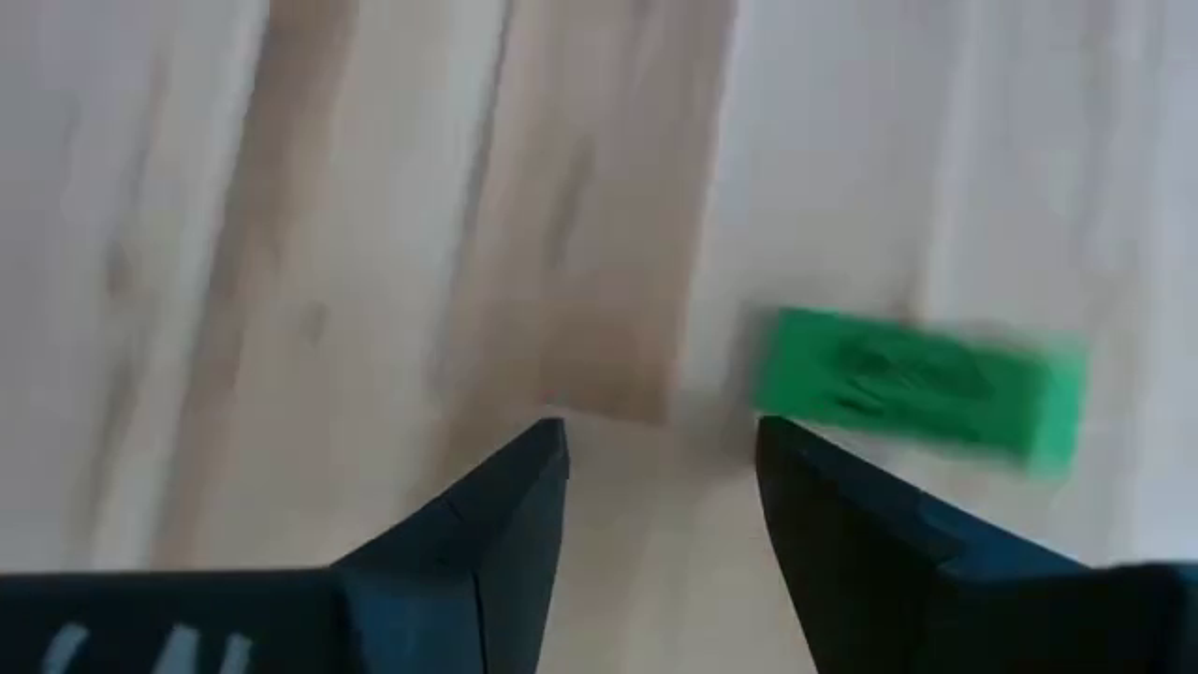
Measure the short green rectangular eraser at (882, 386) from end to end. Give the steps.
Actual size: about 6.3 cm
Edges: (754, 367), (1078, 415)
Size in the image = sqrt((1078 - 754)^2 + (415 - 367)^2) = 328 px
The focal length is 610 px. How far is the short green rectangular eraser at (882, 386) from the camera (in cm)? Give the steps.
Depth = focal length * actual size / size in the image = 610 * 6.3 / 328 = 11.7 cm
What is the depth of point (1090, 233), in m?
0.117
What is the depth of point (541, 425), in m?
0.101
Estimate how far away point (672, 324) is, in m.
0.114
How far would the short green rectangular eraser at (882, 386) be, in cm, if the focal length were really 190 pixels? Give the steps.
Depth = focal length * actual size / size in the image = 190 * 6.3 / 328 = 3.6 cm
